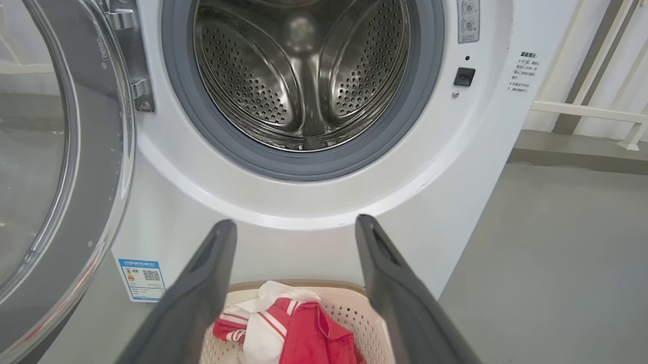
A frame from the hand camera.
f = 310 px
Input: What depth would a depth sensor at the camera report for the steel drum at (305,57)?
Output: 24.0 in.
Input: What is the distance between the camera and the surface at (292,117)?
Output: 26.6 in.
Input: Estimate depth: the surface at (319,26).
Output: 22.8 in.
